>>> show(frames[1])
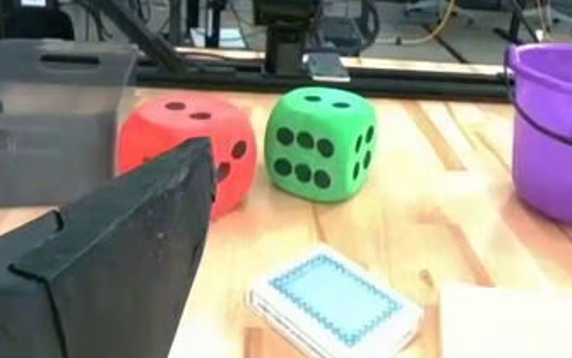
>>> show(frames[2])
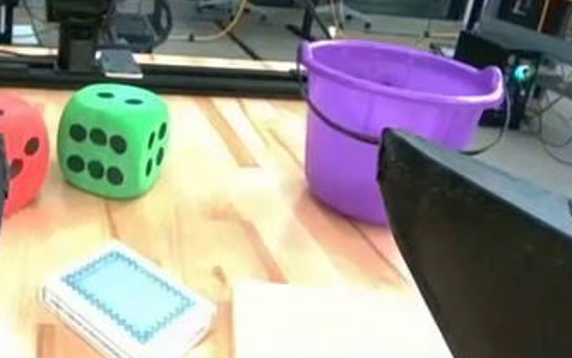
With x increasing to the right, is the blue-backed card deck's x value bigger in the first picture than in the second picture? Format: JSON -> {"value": "yes"}
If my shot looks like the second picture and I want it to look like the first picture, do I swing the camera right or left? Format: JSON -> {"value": "left"}
